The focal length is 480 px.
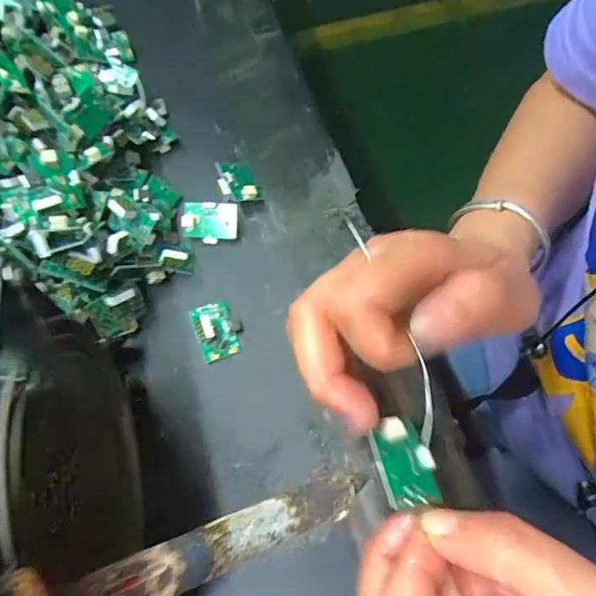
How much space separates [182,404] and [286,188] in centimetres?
15.0

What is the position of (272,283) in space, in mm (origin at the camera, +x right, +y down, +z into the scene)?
(-15, -8, 281)

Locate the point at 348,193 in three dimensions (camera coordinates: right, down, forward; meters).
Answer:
(0.032, -0.066, 0.310)

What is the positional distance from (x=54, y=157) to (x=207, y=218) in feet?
0.28

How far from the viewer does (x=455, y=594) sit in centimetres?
16.6

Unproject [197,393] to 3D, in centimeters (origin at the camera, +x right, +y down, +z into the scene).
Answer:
(-5.3, 5.0, 25.1)

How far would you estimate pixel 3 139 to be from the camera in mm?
250

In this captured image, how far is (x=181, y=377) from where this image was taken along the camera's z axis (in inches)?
10.08

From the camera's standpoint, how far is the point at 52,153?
256mm

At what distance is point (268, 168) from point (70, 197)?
4.81 inches

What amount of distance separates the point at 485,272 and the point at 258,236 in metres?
0.16

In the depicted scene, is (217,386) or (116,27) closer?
(217,386)

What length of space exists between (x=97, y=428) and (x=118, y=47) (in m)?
0.29

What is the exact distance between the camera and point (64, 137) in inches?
10.54

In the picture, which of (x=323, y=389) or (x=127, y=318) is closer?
(x=323, y=389)

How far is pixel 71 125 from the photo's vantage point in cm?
27.4

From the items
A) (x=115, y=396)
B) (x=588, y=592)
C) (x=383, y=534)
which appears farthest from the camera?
(x=115, y=396)

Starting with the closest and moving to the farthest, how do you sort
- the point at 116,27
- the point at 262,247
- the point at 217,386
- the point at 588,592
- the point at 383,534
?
the point at 588,592, the point at 383,534, the point at 217,386, the point at 262,247, the point at 116,27

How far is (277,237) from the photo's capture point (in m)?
0.30

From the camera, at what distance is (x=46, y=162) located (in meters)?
0.26

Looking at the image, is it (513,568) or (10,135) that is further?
(10,135)

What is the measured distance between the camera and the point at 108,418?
22.6cm

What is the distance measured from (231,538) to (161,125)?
11.08 inches
